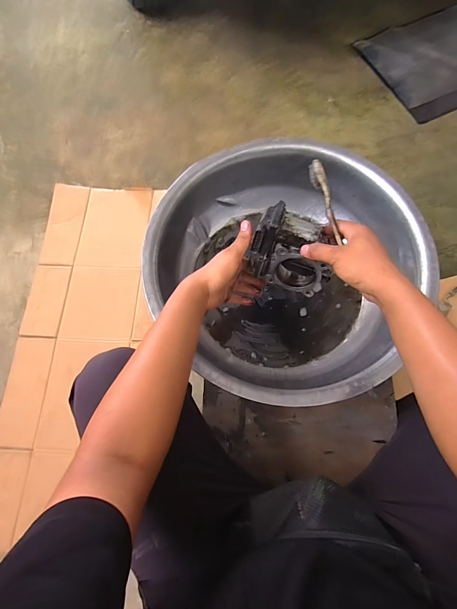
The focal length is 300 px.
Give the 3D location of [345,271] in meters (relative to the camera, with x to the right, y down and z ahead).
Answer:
(0.152, -0.042, 0.396)

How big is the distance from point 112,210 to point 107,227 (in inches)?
2.95

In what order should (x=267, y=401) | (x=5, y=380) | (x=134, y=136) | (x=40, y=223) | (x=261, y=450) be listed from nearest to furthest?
1. (x=267, y=401)
2. (x=261, y=450)
3. (x=5, y=380)
4. (x=40, y=223)
5. (x=134, y=136)

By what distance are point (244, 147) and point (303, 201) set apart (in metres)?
0.184

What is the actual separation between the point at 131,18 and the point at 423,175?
1.506m

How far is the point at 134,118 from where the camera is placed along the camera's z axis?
128.3 cm

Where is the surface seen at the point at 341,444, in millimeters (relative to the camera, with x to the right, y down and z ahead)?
(216, 267, 582)

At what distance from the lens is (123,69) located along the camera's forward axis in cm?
135.7

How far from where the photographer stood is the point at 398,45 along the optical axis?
4.438 feet

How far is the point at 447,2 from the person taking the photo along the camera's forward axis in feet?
4.950

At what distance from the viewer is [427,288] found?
0.524 metres

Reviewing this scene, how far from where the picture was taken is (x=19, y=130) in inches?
49.41

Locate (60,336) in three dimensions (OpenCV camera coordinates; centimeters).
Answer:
(-55.7, 10.7, 101.0)

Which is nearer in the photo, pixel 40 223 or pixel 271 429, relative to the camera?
pixel 271 429

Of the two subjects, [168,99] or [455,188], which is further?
[168,99]

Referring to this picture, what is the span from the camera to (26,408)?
92.8cm

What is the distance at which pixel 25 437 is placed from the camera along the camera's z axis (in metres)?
0.905

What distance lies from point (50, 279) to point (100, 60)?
3.465 ft

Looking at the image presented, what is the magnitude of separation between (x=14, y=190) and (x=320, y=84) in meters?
1.329

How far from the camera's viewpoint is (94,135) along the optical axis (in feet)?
4.096

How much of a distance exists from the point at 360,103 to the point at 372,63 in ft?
0.889

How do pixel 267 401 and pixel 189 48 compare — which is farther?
pixel 189 48

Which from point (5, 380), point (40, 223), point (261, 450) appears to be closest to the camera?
point (261, 450)
